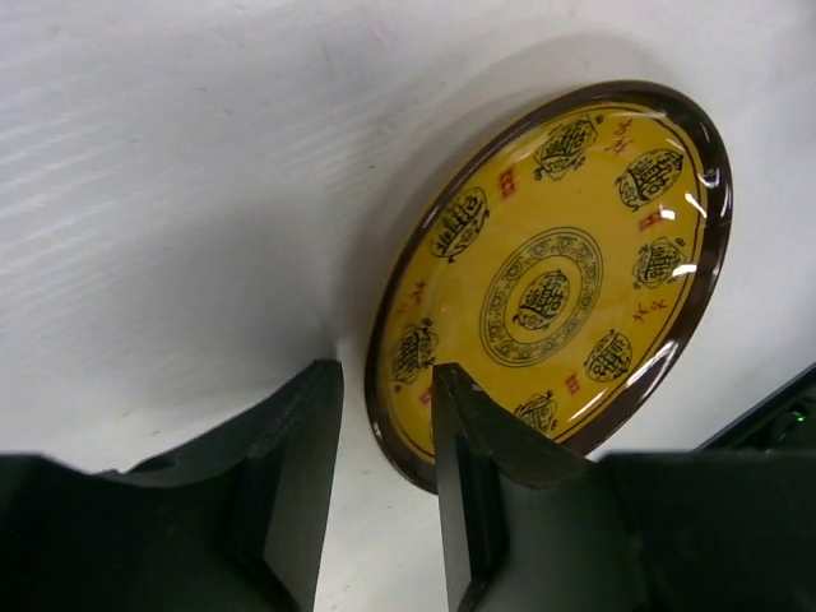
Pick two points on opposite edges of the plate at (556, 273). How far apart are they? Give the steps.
Real size ~ 14.7 cm
Edges: (399, 471), (698, 106)
Size in pixels = sqrt((698 - 399)**2 + (471 - 106)**2) = 472 px
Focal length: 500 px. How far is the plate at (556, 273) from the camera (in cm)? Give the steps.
Depth = focal length * real size / size in pixels = 500 * 14.7 / 472 = 15.6 cm
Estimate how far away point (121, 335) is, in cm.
11.4
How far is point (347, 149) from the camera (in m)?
0.119
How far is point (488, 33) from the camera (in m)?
0.122
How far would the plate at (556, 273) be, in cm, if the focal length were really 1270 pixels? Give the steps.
Depth = focal length * real size / size in pixels = 1270 * 14.7 / 472 = 39.6 cm
